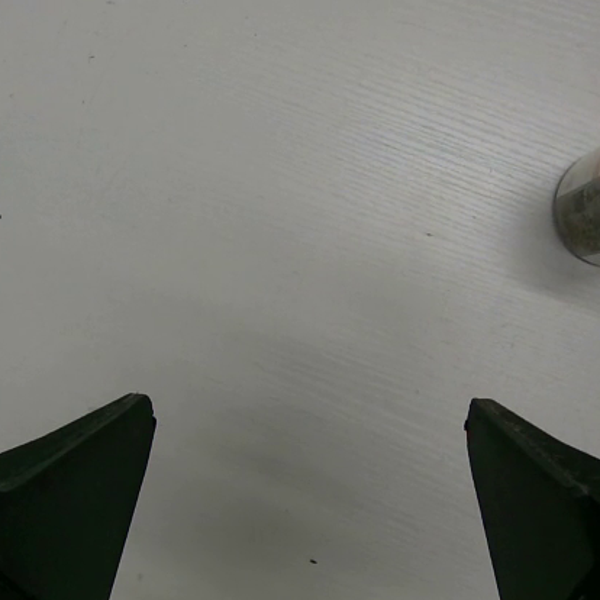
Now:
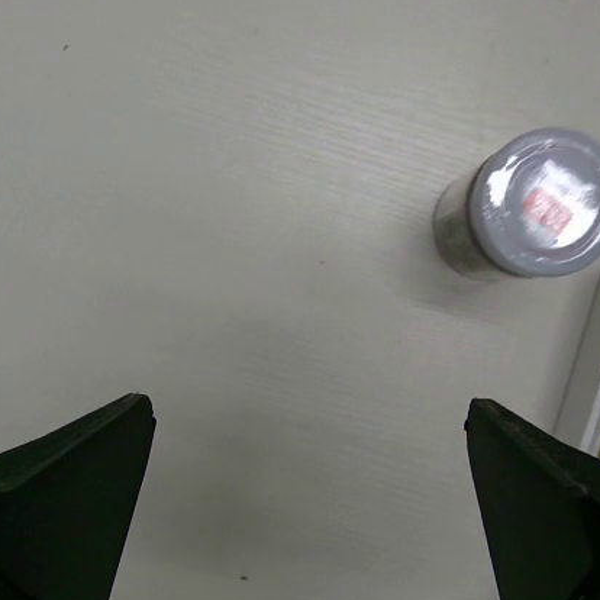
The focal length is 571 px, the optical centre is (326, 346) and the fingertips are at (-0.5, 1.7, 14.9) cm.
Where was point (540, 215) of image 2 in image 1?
out of view
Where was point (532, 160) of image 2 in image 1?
out of view
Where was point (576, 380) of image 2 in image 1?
out of view
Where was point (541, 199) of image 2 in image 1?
out of view
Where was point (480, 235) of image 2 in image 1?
out of view
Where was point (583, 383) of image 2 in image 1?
out of view
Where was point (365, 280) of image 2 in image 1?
[473, 257]
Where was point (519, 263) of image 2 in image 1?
out of view
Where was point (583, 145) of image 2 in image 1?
out of view
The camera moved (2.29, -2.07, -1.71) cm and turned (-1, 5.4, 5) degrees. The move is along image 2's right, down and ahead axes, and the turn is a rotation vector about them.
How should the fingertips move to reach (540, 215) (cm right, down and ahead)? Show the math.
Match in image 1: out of view, so can't triangulate
Estimated depth ~ 23.4 cm
Right of the camera = (x - centre x) * depth / focal length = (540 - 326) * 23.4 / 571 = 8.8 cm
Down from the camera = (y - centre y) * depth / focal length = (215 - 346) * 23.4 / 571 = -5.4 cm
From the fingertips = (right, down, depth) - fingertips = (8.8, -5.4, 23.4) - (-0.5, 1.7, 14.9) = (9.3, -7.1, 8.5) cm
Between the fingers? no
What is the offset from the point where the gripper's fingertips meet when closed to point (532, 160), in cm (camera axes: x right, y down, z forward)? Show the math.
Match in image 1: out of view, so can't triangulate
Estimated depth ~ 23.1 cm
Right of the camera = (x - centre x) * depth / focal length = (532 - 326) * 23.1 / 571 = 8.3 cm
Down from the camera = (y - centre y) * depth / focal length = (160 - 346) * 23.1 / 571 = -7.5 cm
From the fingertips = (right, down, depth) - fingertips = (8.3, -7.5, 23.1) - (-0.5, 1.7, 14.9) = (8.8, -9.2, 8.2) cm
Between the fingers? no
